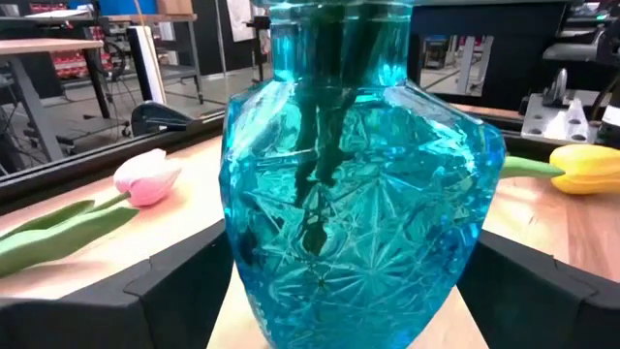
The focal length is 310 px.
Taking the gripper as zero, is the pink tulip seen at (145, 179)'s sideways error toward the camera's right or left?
left

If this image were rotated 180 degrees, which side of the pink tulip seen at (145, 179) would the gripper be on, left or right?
left

